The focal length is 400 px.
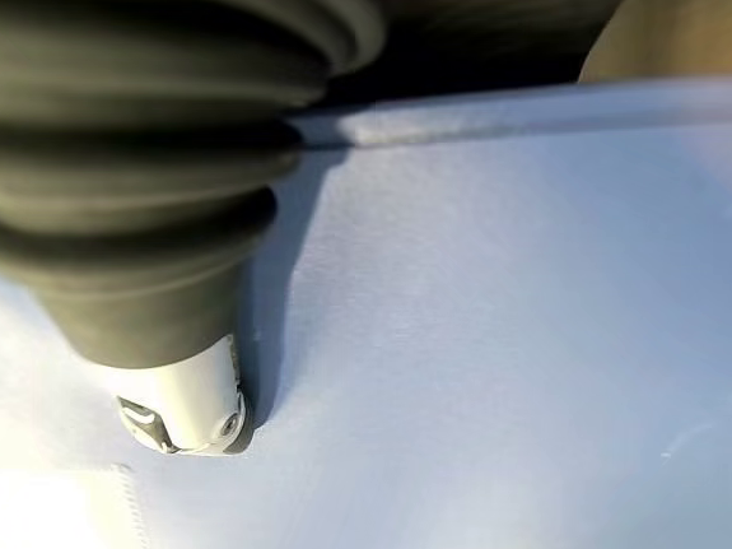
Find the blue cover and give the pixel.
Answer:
[495,362]

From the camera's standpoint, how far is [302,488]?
4.88 inches

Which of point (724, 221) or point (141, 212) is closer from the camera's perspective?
point (141, 212)

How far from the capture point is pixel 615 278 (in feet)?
0.327

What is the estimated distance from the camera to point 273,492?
0.410 ft

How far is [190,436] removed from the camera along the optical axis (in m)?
0.098

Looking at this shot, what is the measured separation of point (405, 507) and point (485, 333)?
6.6 cm

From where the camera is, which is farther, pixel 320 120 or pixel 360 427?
pixel 360 427

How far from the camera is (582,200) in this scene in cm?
9.4

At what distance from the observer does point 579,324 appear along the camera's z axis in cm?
10.4

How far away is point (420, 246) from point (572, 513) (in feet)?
0.323

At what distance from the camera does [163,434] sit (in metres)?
0.096

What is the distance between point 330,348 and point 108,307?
0.178ft

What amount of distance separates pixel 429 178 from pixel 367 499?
10.0 centimetres

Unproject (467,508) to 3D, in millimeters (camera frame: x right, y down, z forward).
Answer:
(32, 74, 125)

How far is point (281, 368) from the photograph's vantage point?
0.109 m

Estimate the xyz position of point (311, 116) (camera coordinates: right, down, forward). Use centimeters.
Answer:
(-1.2, -3.3, 8.6)

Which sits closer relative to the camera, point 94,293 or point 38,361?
point 94,293
